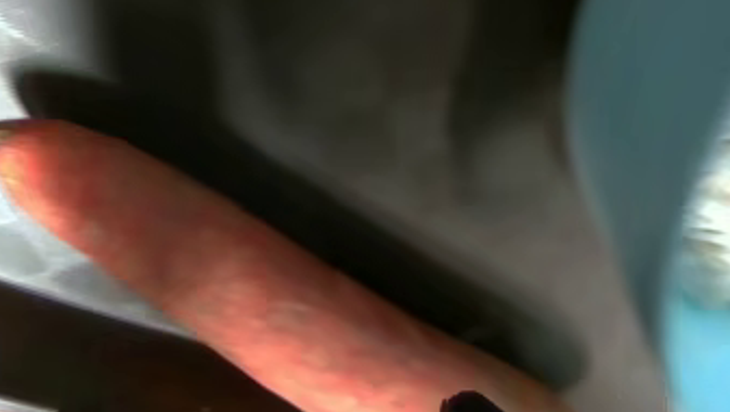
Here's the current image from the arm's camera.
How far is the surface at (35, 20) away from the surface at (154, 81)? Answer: About 18 mm
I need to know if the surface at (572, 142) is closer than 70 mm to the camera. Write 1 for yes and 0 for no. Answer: 0
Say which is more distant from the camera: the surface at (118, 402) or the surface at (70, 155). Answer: The surface at (118, 402)
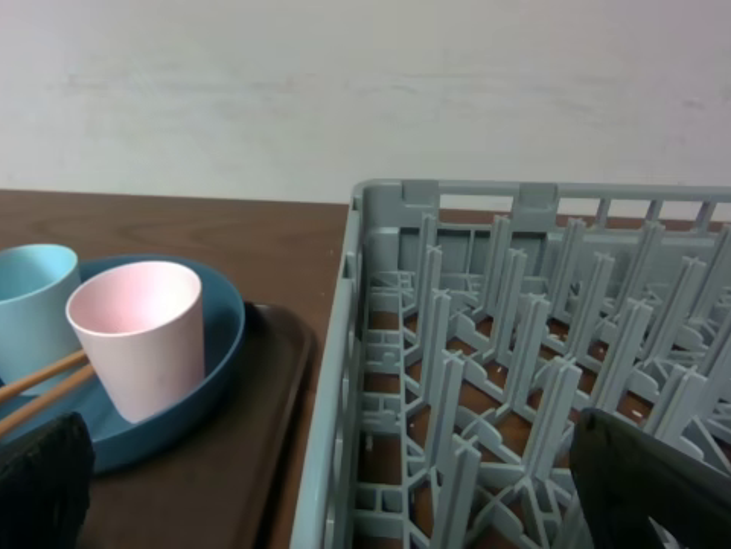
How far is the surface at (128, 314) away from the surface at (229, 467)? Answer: About 113 mm
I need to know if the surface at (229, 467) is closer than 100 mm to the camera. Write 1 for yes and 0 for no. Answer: 0
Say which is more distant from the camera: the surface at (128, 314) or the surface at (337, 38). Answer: The surface at (337, 38)
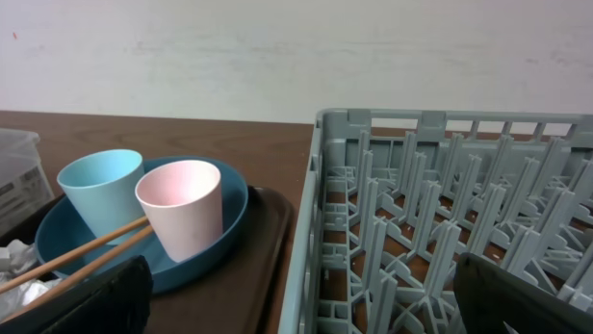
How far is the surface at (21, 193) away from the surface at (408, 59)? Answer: About 564 mm
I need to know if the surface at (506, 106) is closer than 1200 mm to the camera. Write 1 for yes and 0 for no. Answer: 1
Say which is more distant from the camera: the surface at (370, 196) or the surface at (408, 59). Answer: The surface at (408, 59)
